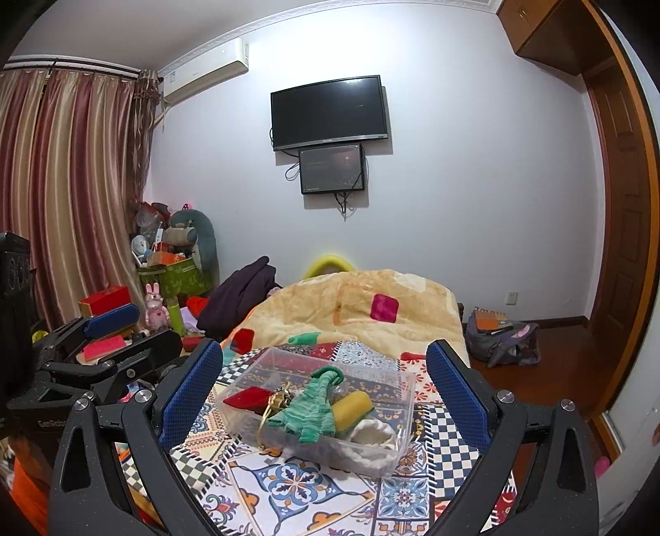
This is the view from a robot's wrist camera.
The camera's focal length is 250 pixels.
Prompt: Which is the closer of the two, the rolled yellow quilt at (355,307) or the green knitted glove at (314,410)?
Response: the green knitted glove

Prompt: What's the z-distance of the bag at (501,340) from the camera?
Response: 111.2 cm

Prompt: Give me the range from the camera to pixel (174,89).
Response: 147.0 cm

Prompt: Which of the two, pixel (299,314) or the yellow sponge at (351,408), is further from the camera?
Response: pixel (299,314)

Prompt: The red cloth at (246,398) to the yellow sponge at (351,408), how far?
Response: 14.4 cm

Prompt: Okay, pixel (169,405) versus the gold ribbon at (274,406): which one's closer to the camera?
Response: pixel (169,405)

